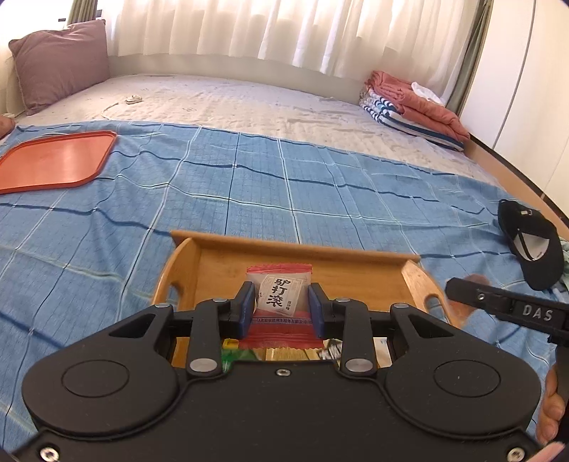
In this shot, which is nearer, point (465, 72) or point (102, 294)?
point (102, 294)

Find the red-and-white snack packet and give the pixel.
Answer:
(279, 295)

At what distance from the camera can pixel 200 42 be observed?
1141 mm

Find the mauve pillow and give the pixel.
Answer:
(59, 62)

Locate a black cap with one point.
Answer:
(532, 245)

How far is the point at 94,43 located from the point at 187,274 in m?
1.445

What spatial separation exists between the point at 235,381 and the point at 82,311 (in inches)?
10.77

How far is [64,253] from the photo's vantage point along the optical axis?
0.267 m

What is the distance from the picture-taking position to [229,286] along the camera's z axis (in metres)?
0.299

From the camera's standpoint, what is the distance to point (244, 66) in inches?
50.05

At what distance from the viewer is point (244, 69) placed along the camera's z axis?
1.280 metres

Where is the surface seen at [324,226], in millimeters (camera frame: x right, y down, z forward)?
(68, 4, 444)

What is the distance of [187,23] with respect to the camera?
1055 mm

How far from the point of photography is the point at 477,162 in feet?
3.815

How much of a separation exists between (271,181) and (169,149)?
239mm

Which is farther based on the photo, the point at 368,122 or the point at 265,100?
the point at 368,122

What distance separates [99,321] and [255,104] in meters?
0.959

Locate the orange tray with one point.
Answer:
(53,164)

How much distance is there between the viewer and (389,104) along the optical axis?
1137mm

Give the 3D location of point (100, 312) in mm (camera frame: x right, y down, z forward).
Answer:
(-200, 96, 226)

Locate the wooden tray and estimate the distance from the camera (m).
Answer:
(302, 251), 0.354 m

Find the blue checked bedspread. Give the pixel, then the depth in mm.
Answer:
[249, 192], 471 mm

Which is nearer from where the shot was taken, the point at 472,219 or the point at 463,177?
the point at 472,219
